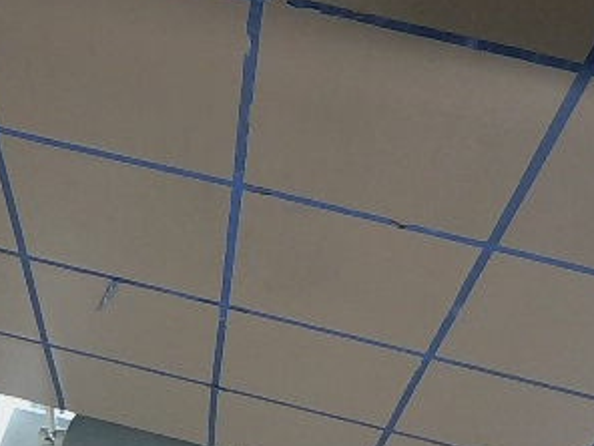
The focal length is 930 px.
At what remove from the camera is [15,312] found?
1178mm

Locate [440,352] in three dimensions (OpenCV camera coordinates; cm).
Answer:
(16.0, 14.4, 105.0)

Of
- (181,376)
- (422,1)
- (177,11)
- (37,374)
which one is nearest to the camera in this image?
(422,1)

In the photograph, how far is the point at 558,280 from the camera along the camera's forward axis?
0.884m

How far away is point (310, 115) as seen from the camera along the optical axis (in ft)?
2.485

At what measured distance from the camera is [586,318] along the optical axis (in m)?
0.932

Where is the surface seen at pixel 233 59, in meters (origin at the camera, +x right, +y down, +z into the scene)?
(-0.049, -0.127, 0.720)

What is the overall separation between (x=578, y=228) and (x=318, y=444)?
66.2 centimetres

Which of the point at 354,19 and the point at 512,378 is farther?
the point at 512,378

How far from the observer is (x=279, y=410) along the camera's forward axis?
127.8cm

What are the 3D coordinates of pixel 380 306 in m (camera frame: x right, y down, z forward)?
(0.088, 0.088, 0.993)

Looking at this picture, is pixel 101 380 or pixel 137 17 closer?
pixel 137 17

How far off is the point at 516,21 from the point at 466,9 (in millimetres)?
35

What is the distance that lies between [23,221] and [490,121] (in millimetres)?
520

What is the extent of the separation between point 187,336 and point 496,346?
0.374 metres

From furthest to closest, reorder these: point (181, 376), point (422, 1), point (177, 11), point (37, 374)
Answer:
point (37, 374)
point (181, 376)
point (177, 11)
point (422, 1)

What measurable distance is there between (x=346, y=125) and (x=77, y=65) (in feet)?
0.744

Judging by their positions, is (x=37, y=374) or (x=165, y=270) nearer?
(x=165, y=270)

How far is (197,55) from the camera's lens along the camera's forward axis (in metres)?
0.723

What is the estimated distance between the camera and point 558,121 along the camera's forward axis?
710 mm

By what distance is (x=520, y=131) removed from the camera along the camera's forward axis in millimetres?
726

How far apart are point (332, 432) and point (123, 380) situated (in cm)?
29.9

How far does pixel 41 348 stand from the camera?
1260 millimetres
